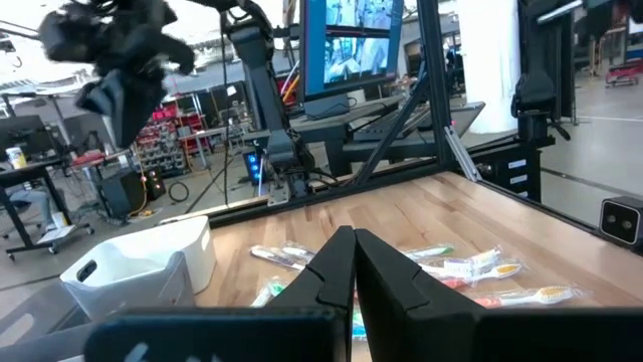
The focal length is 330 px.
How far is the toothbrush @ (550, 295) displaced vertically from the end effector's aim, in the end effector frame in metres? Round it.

0.16 down

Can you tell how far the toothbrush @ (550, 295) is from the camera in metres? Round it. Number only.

0.32

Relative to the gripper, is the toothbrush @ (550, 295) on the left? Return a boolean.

false

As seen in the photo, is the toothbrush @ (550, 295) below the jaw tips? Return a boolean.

true

